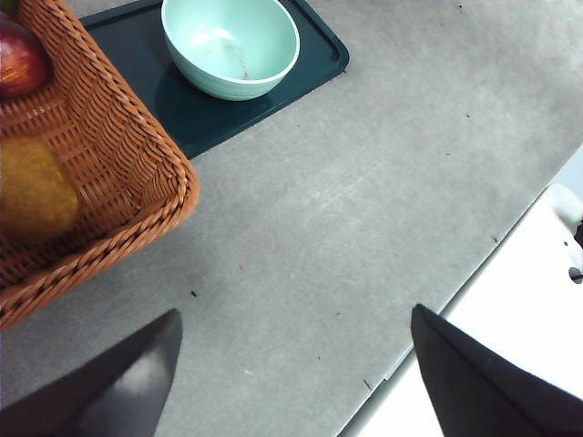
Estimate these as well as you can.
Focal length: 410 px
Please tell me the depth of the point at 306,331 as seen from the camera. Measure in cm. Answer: About 33.9 centimetres.
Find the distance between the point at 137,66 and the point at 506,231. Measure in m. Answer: About 0.413 metres.
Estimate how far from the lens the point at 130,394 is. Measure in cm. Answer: About 9.2 centimetres.
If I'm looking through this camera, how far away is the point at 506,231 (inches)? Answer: About 18.0 inches.
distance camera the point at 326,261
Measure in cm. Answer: About 37.0 centimetres.
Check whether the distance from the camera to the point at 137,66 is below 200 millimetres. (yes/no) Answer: No.
